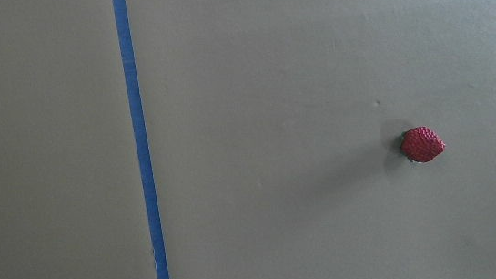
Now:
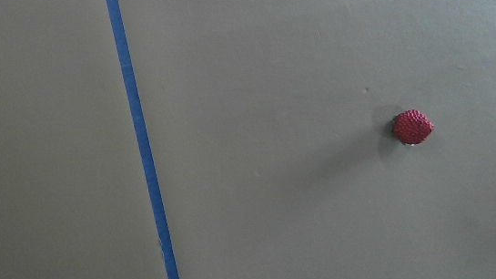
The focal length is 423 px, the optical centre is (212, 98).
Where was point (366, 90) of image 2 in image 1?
[377, 103]
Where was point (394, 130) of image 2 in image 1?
[403, 147]
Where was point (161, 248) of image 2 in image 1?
[154, 257]
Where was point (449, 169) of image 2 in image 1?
[452, 188]
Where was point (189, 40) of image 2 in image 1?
[198, 39]
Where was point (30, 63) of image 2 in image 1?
[23, 52]
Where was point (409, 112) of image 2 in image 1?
[421, 129]
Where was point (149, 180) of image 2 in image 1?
[146, 185]
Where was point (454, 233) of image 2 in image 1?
[452, 253]
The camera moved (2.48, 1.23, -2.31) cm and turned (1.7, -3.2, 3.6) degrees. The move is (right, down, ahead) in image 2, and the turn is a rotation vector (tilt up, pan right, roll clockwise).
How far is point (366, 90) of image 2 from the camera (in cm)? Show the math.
Same point in image 1: (377, 103)
Lens distortion: small
Without the rotation = (377, 103) rotated by (-1.7, 3.2, -3.6) degrees = (405, 104)
Parallax in x = 405 - 366 = 39 px
Pixels from centre = 405 - 212 = 193 px
Depth = (focal length · move right - pixels from centre · move ahead) / parallax = (423 · 2.48 - 193 · (-2.31)) / 39 = (1049.04 - (-445.83)) / 39 = 1494.87 / 39 = 38.3 cm
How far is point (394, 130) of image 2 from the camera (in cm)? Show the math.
Same point in image 1: (403, 147)
Lens distortion: small
Without the rotation = (403, 147) rotated by (-1.7, 3.2, -3.6) degrees = (436, 148)
Parallax in x = 436 - 394 = 42 px
Pixels from centre = 436 - 212 = 224 px
Depth = (focal length · move right - pixels from centre · move ahead) / parallax = (423 · 2.48 - 224 · (-2.31)) / 42 = (1049.04 - (-517.44)) / 42 = 1566.48 / 42 = 37.3 cm
